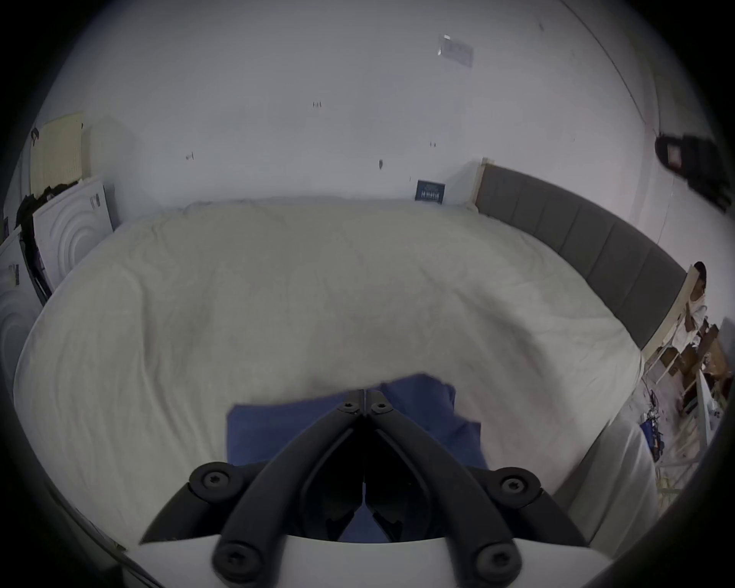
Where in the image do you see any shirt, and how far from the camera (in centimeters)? (422, 405), 22.2 centimetres
